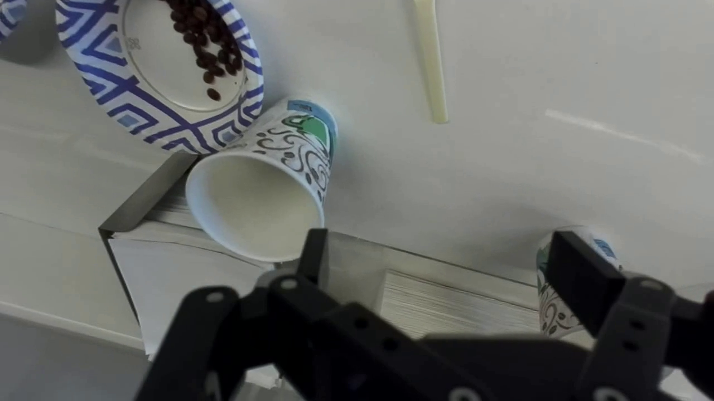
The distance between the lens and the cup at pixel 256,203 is 30.7 cm.
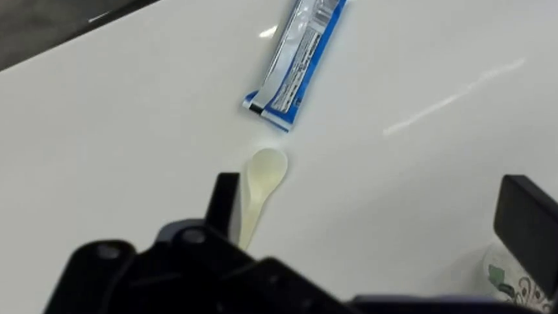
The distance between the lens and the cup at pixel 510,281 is 50.6 cm.
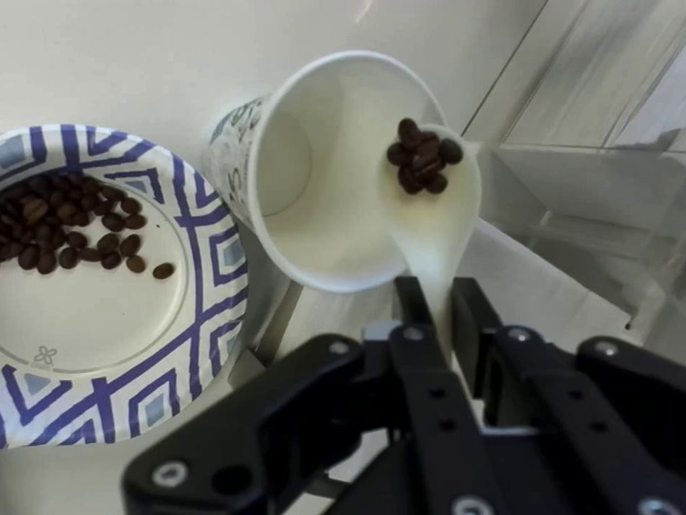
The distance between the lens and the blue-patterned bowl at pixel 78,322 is 26.3 cm.
